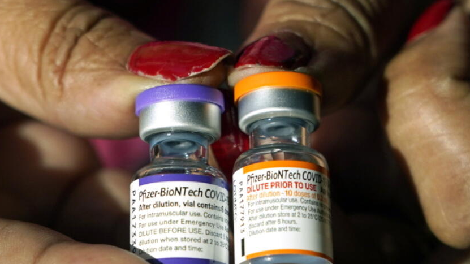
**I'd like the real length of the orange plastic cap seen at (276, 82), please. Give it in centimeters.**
The estimated length of the orange plastic cap seen at (276, 82) is 1.5 cm.

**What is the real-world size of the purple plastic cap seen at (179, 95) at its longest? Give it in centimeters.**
The longest measurement of the purple plastic cap seen at (179, 95) is around 1.6 cm.

